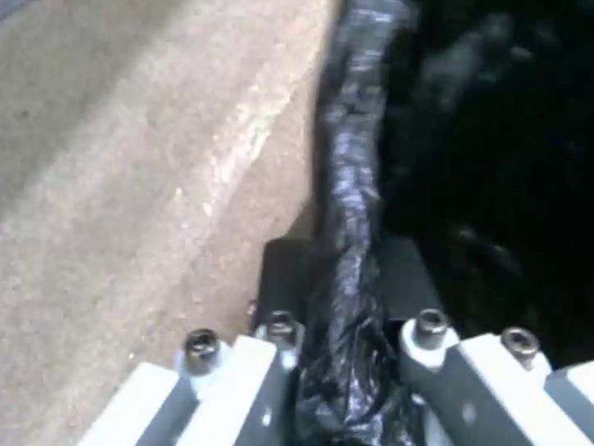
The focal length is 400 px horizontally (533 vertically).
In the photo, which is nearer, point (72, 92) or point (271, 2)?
point (72, 92)

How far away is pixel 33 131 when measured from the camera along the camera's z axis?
305 mm

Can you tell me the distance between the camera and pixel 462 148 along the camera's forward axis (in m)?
0.184

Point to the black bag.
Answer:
(348, 256)

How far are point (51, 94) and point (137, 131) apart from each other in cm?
7.0

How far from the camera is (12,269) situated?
270mm

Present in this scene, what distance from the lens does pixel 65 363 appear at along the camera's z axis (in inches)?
10.15

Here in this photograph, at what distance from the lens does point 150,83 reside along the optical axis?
34.5 cm

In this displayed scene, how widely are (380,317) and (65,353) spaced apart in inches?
9.44

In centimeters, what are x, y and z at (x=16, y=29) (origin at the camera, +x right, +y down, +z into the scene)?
(-23.2, -12.1, 33.2)

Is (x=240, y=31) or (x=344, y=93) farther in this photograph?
(x=240, y=31)

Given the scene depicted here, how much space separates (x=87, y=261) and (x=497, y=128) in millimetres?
265

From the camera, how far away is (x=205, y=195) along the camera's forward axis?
32.1 centimetres

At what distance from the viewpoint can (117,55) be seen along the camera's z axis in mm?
344

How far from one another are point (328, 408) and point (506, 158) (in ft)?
0.490

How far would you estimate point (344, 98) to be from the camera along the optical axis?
115 mm

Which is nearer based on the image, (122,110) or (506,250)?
(506,250)

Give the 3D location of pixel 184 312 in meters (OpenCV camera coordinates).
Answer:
(-0.079, 0.047, 0.281)
